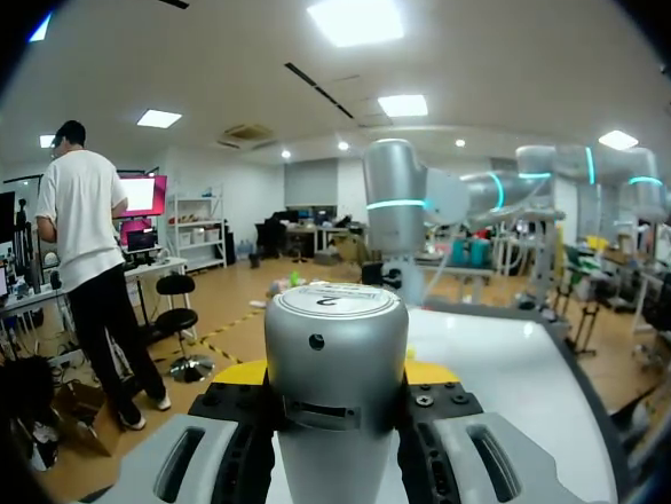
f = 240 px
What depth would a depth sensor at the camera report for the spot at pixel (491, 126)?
288 cm.
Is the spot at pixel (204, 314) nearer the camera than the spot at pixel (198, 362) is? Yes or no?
No.
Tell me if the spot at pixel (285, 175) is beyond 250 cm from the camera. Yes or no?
Yes.
